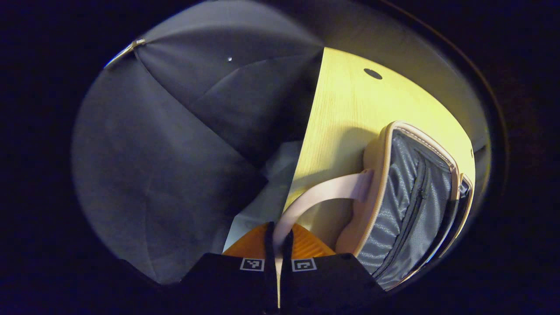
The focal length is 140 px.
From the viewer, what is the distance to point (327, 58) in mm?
157

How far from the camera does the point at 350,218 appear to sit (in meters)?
0.10

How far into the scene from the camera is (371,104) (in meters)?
0.12

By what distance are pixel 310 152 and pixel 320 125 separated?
3.0 cm

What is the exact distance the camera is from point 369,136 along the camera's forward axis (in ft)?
0.37

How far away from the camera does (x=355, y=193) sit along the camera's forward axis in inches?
3.28

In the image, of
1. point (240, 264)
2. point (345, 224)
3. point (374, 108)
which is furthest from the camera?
point (374, 108)

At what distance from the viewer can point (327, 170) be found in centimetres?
10.7

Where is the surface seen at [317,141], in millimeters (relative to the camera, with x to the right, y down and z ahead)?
(28, -18, 113)

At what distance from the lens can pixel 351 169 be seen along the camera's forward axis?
0.11m

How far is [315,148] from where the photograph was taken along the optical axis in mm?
111

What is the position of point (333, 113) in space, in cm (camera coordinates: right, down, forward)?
(4.8, -5.1, 12.1)

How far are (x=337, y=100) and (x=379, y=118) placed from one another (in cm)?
5.3

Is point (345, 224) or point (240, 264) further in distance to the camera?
point (345, 224)

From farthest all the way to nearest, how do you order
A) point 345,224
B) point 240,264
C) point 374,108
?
point 374,108, point 345,224, point 240,264

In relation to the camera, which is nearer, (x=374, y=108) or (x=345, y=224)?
(x=345, y=224)

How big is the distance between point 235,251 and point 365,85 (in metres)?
0.24

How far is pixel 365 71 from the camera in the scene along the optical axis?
14.8cm

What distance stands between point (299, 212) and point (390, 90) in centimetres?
21.9

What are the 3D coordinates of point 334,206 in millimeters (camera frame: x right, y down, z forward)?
(40, 41, 101)

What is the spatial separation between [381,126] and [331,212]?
0.358 ft
